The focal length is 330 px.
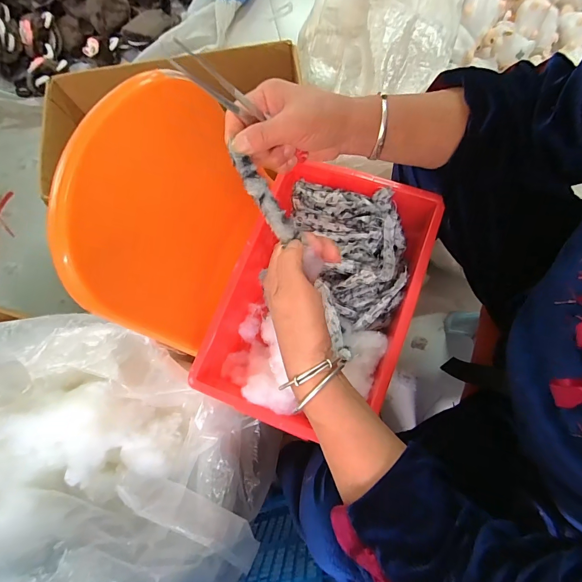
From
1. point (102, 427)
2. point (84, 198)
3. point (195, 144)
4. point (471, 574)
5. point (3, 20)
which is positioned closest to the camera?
point (471, 574)

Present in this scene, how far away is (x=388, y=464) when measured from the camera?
276mm

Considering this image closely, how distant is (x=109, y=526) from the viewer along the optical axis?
416mm

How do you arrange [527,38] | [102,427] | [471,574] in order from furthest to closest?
[527,38], [102,427], [471,574]

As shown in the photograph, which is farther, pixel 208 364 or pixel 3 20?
pixel 3 20

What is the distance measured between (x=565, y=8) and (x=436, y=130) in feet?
3.208

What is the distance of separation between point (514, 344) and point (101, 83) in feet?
3.010

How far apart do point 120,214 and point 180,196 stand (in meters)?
0.074

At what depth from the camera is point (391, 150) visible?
0.355 m

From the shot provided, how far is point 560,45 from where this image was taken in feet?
2.724

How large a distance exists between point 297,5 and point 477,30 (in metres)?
0.605

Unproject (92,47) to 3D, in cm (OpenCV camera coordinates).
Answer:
(-57.0, -70.5, 102.9)

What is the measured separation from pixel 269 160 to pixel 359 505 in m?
0.320

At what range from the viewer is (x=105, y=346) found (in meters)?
0.514

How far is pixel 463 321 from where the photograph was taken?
0.738 m

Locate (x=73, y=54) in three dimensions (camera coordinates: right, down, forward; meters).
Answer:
(-0.646, -0.707, 1.065)

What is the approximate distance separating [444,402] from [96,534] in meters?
0.699

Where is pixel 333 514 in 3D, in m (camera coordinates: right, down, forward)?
(0.038, 0.194, 0.283)

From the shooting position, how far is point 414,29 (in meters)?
0.625

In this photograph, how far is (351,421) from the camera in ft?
0.921

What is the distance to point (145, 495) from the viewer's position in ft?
1.436

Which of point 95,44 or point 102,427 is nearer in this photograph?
point 102,427

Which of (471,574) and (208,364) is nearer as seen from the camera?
(471,574)
